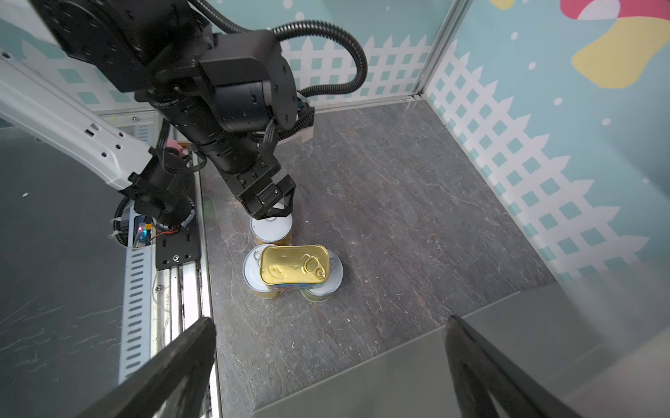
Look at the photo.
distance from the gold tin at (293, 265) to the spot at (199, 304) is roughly 19.7 cm
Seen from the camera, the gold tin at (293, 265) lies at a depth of 34.5 cm.
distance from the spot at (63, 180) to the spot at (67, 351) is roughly 31.0 cm
